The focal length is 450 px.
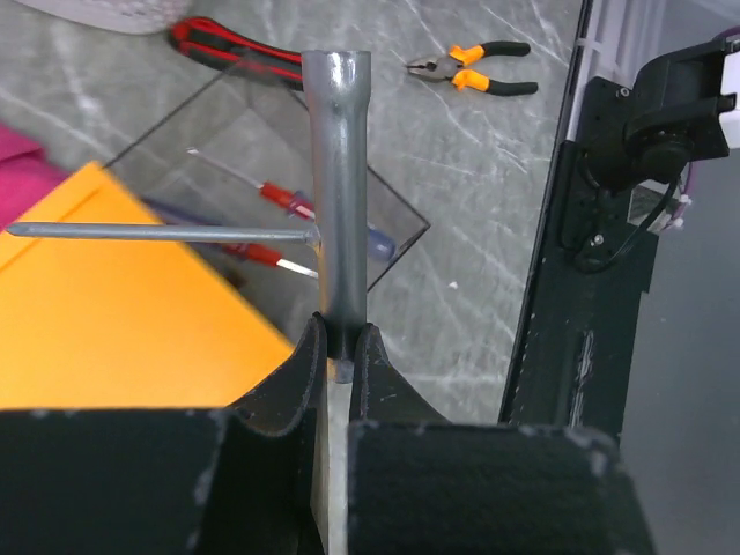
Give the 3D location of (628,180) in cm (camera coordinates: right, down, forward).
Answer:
(25.2, -9.6, 43.4)

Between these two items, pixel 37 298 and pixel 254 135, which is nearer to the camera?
pixel 37 298

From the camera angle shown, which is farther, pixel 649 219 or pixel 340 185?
pixel 649 219

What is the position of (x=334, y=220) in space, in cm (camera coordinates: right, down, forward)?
(-0.9, -1.6, 12.3)

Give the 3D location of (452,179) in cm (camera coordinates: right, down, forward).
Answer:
(8.3, -9.9, 44.6)

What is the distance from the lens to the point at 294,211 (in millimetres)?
320

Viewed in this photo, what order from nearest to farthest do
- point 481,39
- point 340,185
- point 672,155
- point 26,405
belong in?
1. point 340,185
2. point 26,405
3. point 672,155
4. point 481,39

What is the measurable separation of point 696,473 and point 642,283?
0.640 feet

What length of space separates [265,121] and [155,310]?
9.54 inches

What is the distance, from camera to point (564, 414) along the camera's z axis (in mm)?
431

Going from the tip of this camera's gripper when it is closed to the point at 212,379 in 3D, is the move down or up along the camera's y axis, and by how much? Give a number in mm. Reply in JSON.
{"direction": "down", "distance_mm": 35}

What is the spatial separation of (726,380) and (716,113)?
0.30 m

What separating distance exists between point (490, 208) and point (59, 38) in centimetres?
42.1

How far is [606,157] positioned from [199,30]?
0.40 m

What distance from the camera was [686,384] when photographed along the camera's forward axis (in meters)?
0.46

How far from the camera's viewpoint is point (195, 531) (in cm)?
3.1

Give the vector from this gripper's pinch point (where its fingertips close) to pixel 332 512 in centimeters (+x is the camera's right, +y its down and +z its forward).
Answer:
(0.1, 1.4, -8.8)

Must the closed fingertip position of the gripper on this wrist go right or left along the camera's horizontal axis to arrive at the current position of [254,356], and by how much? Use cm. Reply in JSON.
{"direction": "left", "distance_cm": 5.6}

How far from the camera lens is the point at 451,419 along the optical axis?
1.350ft

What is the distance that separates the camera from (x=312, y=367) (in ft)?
0.34

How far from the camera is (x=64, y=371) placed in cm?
22.7

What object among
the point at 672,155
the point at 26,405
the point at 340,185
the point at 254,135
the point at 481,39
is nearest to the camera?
the point at 340,185

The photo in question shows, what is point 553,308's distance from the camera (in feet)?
1.46

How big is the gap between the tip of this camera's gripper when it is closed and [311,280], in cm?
26.1

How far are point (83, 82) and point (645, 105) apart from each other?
476mm

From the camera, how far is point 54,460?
3.1 centimetres
